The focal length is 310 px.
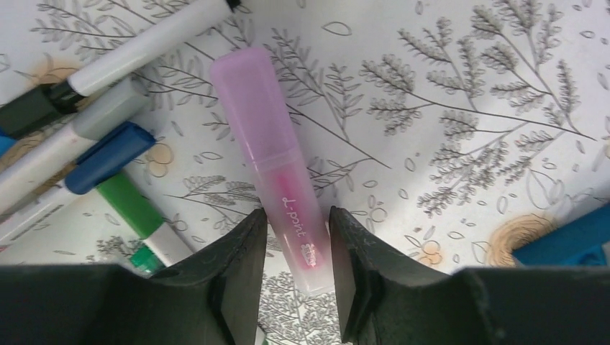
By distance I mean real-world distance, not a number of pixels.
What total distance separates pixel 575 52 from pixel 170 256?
0.203 m

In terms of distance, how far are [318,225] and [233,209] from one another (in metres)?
0.042

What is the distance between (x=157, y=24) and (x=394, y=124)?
0.342 feet

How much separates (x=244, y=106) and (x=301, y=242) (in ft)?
0.217

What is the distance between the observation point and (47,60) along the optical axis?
0.121 metres

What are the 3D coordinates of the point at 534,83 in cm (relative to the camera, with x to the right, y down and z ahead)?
(10.2, -4.1, 13.7)

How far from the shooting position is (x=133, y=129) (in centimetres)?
12.4

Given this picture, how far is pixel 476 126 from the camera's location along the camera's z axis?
0.142 metres

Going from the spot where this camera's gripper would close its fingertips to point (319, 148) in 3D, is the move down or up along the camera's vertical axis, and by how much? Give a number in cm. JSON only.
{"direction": "up", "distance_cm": 3.1}

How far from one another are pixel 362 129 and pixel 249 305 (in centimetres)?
8.8

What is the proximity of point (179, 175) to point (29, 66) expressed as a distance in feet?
0.231

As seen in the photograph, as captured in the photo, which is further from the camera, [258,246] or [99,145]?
[99,145]

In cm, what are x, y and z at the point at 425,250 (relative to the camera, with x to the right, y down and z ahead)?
(6.3, 4.0, 16.4)

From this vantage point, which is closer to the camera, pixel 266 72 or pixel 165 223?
pixel 266 72

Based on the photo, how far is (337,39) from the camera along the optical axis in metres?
0.125

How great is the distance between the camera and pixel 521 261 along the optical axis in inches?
6.34

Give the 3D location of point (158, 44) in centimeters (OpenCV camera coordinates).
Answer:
(-5.5, -4.9, 11.4)

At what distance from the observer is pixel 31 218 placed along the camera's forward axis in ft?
0.436

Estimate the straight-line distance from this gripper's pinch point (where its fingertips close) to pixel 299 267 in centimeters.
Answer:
2.5

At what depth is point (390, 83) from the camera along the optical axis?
133 mm

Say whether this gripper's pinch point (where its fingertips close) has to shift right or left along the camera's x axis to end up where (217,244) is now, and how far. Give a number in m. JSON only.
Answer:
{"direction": "left", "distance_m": 0.026}

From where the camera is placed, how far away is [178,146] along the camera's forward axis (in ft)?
0.449

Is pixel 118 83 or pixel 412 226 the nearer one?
pixel 118 83

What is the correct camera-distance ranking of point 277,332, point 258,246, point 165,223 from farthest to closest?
point 277,332 → point 165,223 → point 258,246

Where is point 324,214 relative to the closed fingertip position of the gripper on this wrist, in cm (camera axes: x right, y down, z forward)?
(1.1, 0.0, 0.4)

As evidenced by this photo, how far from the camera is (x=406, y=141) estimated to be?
0.142 meters

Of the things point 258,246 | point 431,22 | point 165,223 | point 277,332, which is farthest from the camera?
point 277,332
